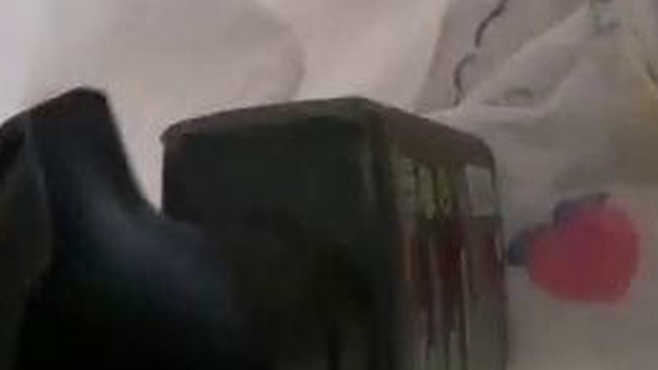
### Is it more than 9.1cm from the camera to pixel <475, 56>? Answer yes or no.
Yes.

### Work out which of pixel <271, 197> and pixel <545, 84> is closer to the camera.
pixel <271, 197>

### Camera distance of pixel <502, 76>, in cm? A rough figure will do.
20

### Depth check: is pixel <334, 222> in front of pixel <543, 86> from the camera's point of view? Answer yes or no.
Yes.

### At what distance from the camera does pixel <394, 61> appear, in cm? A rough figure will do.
21

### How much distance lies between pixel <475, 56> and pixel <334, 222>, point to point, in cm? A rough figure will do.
11

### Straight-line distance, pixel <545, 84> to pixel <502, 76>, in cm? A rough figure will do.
1

